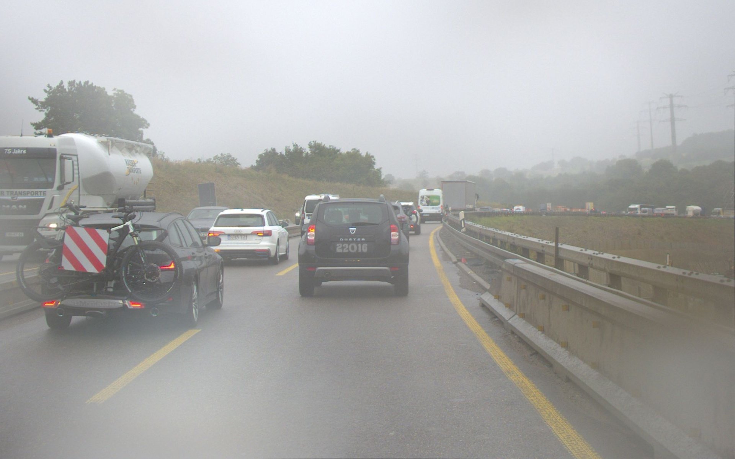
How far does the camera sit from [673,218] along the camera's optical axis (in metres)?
16.5

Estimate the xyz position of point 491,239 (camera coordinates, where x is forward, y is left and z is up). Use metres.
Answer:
(16.99, -1.64, -0.18)

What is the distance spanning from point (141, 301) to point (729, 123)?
760 cm

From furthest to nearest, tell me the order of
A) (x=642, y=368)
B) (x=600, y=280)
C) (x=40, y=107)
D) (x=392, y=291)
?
(x=392, y=291) > (x=600, y=280) > (x=40, y=107) > (x=642, y=368)

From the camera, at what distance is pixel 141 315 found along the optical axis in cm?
1431

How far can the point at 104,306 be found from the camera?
14.3 metres

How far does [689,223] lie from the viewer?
16577 mm

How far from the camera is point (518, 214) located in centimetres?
1685

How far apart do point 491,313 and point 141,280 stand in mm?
4840

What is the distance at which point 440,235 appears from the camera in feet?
55.7

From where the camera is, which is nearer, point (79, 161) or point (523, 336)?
point (523, 336)

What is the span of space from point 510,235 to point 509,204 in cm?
41

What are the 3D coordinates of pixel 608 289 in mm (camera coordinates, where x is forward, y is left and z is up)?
(16707, -3106, -816)

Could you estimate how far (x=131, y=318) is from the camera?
14299mm

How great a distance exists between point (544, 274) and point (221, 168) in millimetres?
4771

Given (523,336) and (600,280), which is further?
(600,280)

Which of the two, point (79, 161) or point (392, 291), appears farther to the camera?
point (79, 161)

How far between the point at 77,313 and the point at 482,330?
533 centimetres

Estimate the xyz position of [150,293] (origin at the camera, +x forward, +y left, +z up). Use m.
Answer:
(14.43, 2.36, -0.75)

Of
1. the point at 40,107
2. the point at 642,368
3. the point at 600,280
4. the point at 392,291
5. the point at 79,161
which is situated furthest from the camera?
the point at 79,161

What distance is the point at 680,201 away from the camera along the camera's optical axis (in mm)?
16608

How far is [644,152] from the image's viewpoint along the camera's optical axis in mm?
16628

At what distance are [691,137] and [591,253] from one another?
6.29 feet
